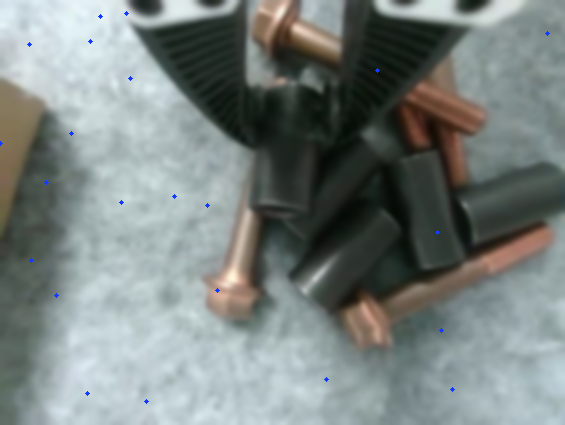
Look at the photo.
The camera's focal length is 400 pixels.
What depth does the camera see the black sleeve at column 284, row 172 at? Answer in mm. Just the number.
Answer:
105
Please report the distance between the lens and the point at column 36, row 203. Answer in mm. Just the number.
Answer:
122
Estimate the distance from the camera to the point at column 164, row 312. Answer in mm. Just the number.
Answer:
124
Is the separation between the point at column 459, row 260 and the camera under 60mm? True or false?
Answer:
False.
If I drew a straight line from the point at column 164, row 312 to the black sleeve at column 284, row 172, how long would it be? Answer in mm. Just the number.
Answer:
58
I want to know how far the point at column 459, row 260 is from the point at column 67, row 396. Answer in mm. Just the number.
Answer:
126
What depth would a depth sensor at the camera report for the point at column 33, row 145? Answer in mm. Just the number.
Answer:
123
